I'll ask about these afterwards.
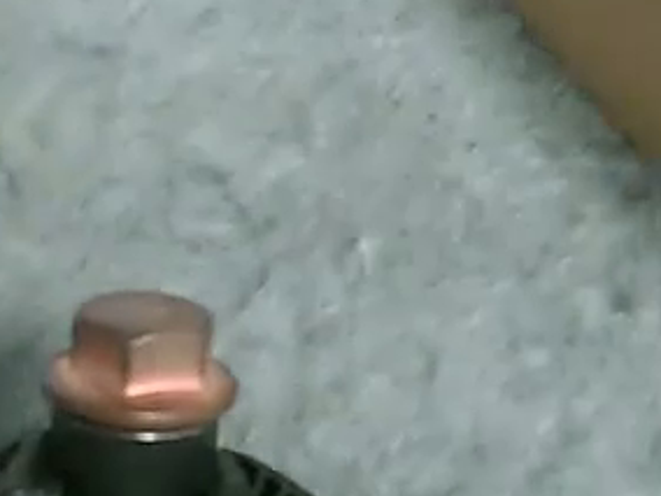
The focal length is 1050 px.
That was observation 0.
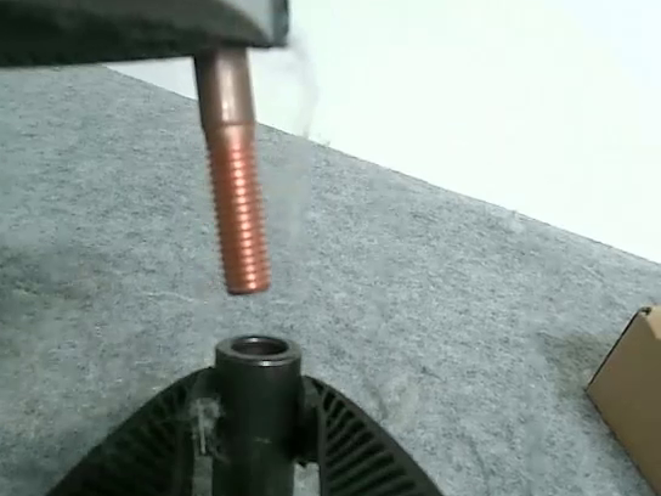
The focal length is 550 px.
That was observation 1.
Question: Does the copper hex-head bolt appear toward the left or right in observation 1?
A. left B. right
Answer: A. left

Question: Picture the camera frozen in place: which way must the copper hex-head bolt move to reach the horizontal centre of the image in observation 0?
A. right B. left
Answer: A. right

